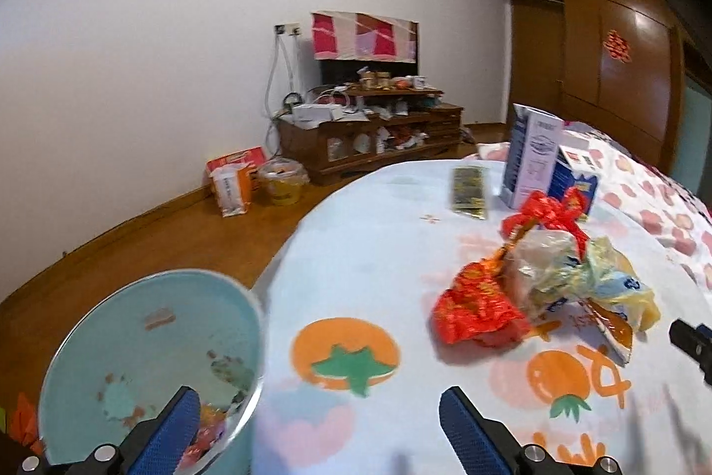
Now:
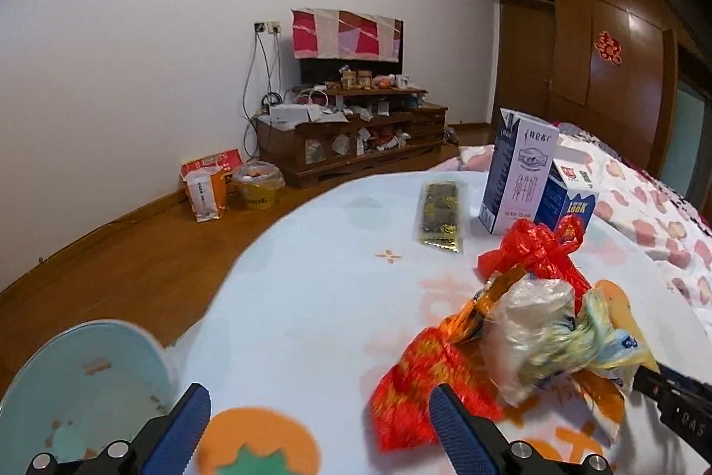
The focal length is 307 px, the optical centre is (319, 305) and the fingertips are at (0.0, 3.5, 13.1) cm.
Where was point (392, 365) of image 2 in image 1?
[445, 289]
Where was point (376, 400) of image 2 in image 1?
[438, 310]
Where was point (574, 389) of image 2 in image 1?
[588, 319]
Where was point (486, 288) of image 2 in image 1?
[509, 241]
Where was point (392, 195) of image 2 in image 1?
[425, 176]
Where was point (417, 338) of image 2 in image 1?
[463, 269]
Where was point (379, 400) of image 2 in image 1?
[441, 309]
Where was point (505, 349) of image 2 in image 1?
[519, 278]
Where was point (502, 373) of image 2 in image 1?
[518, 297]
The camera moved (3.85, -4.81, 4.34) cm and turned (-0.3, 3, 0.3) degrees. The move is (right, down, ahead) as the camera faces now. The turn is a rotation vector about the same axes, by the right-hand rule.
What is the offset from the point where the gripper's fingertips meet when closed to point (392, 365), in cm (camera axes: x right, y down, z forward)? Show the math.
Same point in image 1: (445, 289)
Lens distortion: small
Without the rotation = (445, 289) rotated by (0.3, -3, -0.3) degrees = (427, 287)
Parallax in y = 287 - 365 = -78 px
Pixels from centre = 287 - 305 = -18 px
Depth = (focal length * move down - pixels from centre * move ahead) / parallax = (307 * (-4.81) - (-18) * 4.34) / (-78) = (-1476.67 - (-78.12)) / (-78) = -1398.55 / (-78) = 17.9 cm
Right of the camera ~ 4.4 cm
Down from the camera ~ 3.6 cm
From the fingertips = (right, down, depth) - fingertips = (4.4, 3.6, 17.9) - (0.0, 3.5, 13.1) = (4.4, 0.1, 4.8) cm
Between the fingers? no
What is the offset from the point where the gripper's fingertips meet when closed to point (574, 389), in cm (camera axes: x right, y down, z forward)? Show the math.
Same point in image 1: (588, 319)
Lens distortion: too large to triangulate
Estimated depth ~ 13.8 cm
Right of the camera ~ 16.1 cm
Down from the camera ~ 5.3 cm
From the fingertips = (right, down, depth) - fingertips = (16.1, 5.3, 13.8) - (0.0, 3.5, 13.1) = (16.1, 1.8, 0.7) cm
Between the fingers? no
